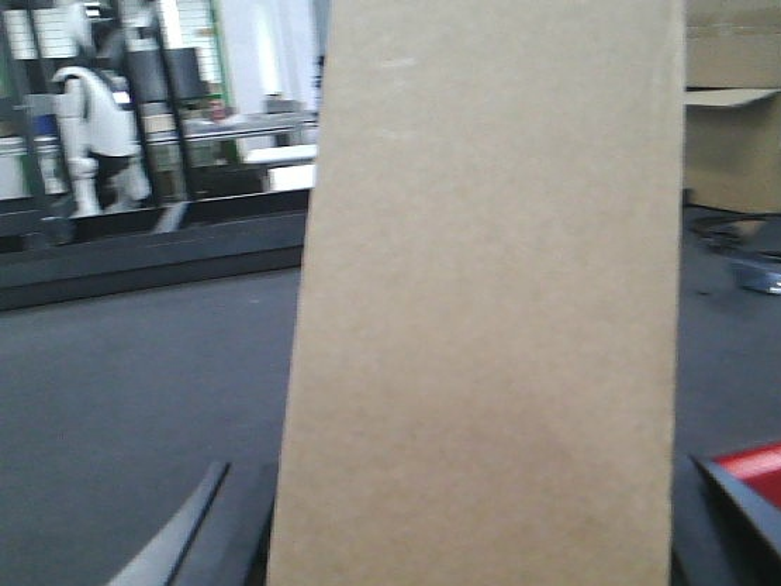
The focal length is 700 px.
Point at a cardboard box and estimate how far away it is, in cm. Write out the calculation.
Location: (486, 282)
Edges: (295, 331), (675, 344)
Apparent size = sqrt((675 - 295)^2 + (344 - 331)^2) = 380 px
Actual size ≈ 4.9 cm
Distance = focal length * actual size / apparent size = 700 * 4.9 / 380 = 9.0 cm
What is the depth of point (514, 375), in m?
0.09
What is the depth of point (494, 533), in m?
0.09
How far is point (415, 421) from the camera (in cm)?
8.8
